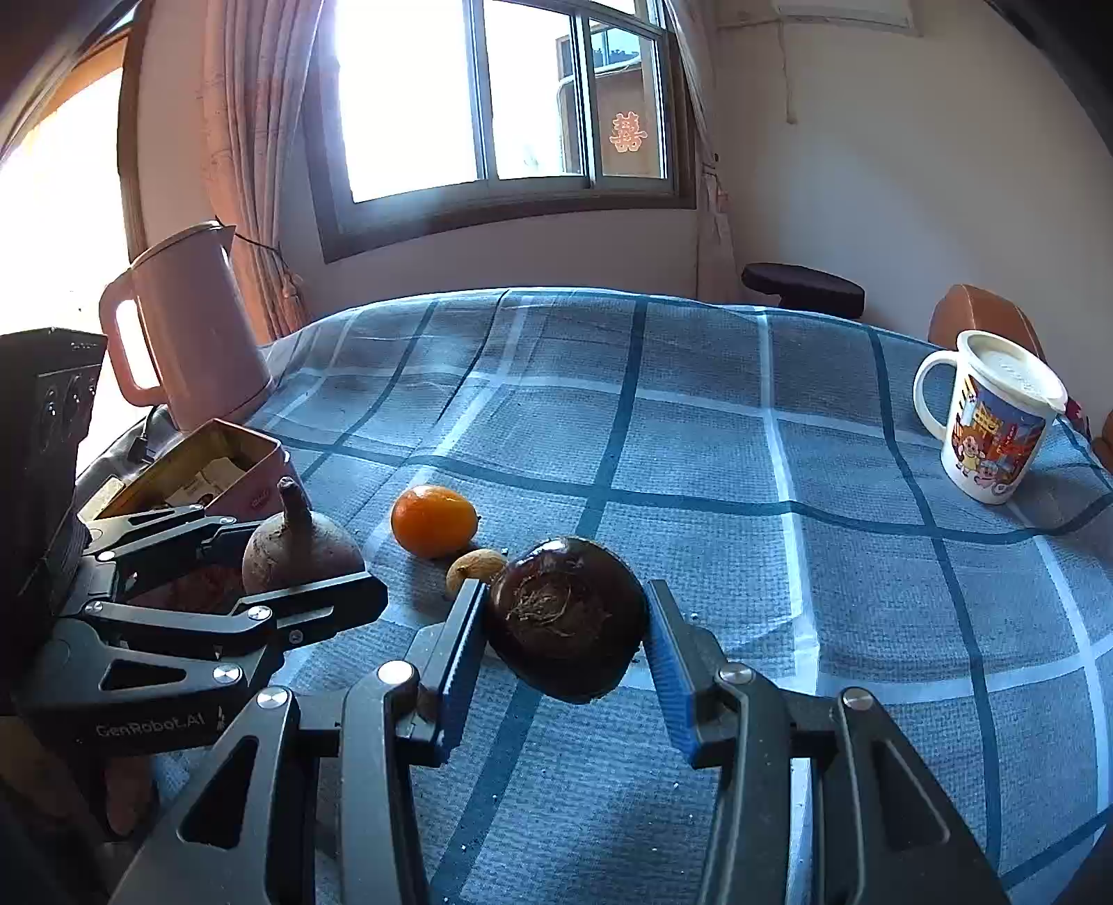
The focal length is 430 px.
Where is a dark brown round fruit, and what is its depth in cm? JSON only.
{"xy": [567, 620], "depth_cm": 10.0}
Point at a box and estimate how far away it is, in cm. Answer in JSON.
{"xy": [209, 453], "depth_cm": 27.2}
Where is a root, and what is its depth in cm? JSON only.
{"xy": [300, 551], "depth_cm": 12.3}
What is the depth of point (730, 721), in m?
0.066
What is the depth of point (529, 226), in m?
1.328
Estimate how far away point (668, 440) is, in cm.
26.6
